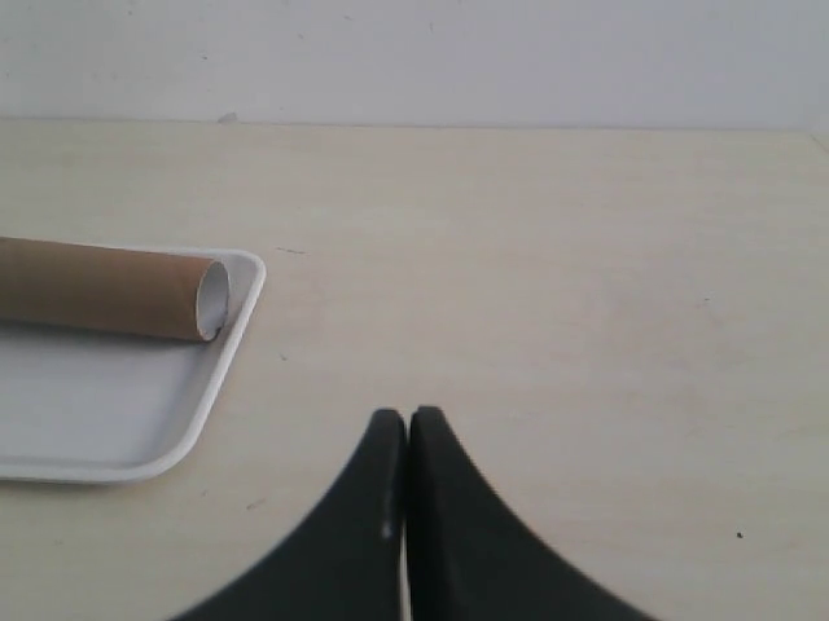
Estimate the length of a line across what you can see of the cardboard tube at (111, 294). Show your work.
Actual size ~ 4.9 cm
Endpoints: (108, 330), (116, 249)
Size in pixels = sqrt((116 - 108)**2 + (330 - 249)**2) = 81 px
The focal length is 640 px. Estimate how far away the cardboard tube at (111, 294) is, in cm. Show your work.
Distance from the camera = focal length * actual size / size in pixels = 640 * 4.9 / 81 = 38.7 cm
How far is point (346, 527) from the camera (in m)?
0.077
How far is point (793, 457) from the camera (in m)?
0.325
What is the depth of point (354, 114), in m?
0.668
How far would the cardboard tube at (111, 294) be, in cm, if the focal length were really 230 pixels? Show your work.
Distance from the camera = focal length * actual size / size in pixels = 230 * 4.9 / 81 = 13.9 cm
